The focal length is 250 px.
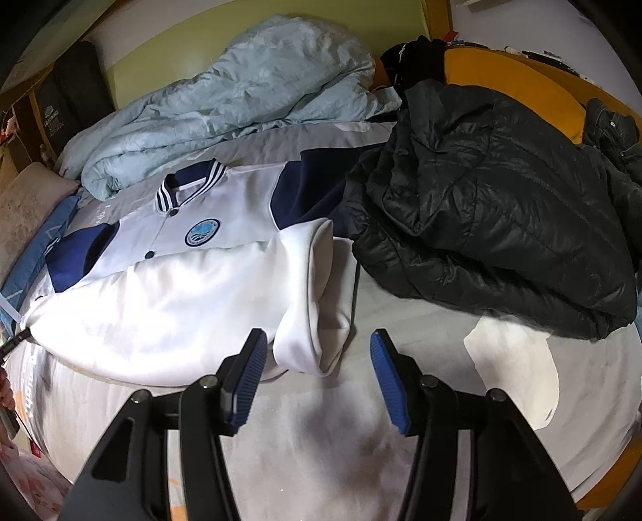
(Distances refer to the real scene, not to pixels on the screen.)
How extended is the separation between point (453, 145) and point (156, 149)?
0.75m

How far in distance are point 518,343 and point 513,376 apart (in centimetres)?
2.8

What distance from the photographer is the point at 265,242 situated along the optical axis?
0.23m

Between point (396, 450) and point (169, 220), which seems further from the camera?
point (169, 220)

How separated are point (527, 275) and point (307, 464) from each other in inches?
7.69

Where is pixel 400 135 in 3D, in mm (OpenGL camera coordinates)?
(74, 124, -191)

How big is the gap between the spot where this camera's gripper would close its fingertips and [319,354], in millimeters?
31

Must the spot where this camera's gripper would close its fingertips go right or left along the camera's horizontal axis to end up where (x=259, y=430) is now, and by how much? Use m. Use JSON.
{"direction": "left", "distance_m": 0.046}

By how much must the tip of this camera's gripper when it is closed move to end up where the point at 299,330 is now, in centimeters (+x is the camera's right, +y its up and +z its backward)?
(-1.4, -0.2, -2.5)

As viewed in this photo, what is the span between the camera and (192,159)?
0.57m

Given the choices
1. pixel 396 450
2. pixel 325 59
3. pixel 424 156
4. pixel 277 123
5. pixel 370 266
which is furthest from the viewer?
pixel 277 123

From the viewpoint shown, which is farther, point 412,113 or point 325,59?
point 325,59

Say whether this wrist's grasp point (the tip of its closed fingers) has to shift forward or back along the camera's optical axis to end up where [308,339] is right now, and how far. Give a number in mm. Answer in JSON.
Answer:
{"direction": "forward", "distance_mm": 23}

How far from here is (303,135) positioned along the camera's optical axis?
514 mm

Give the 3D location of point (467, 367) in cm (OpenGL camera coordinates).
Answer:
(10.9, -7.2, -14.8)

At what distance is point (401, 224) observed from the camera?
0.14m

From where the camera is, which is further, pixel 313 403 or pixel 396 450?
pixel 313 403

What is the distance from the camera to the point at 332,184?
30.8 cm

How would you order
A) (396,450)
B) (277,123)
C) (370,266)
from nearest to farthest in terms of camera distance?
1. (396,450)
2. (370,266)
3. (277,123)

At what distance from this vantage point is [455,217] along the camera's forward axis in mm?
120

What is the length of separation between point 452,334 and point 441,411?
4.91 inches

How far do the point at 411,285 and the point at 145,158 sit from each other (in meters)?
0.77

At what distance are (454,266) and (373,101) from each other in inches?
21.62

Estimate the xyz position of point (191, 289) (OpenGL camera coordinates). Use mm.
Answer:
(-127, -18, -222)

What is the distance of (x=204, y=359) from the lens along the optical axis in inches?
6.90

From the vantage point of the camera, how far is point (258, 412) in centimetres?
16.0

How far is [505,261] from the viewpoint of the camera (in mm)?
118
